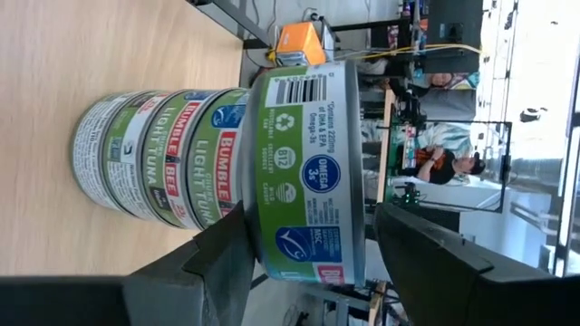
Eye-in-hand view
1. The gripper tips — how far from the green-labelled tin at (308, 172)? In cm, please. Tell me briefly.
The green-labelled tin at (308, 172) sits 2.8 cm from the gripper's fingertips.
